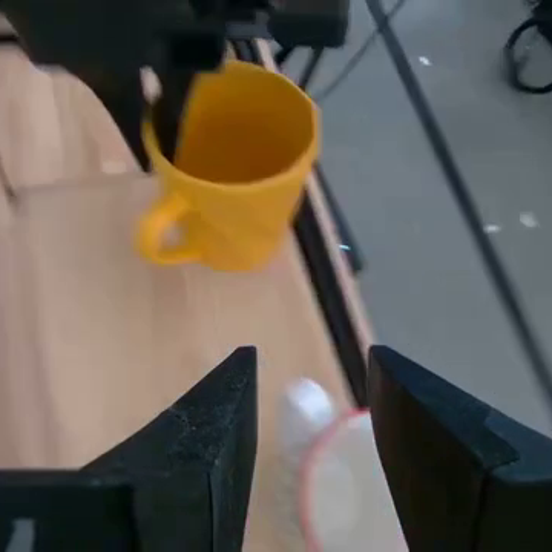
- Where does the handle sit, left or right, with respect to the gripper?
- Left, no doubt.
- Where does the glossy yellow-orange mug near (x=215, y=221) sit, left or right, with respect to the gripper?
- Left, no doubt.
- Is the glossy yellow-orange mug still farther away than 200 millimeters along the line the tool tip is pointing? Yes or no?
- no
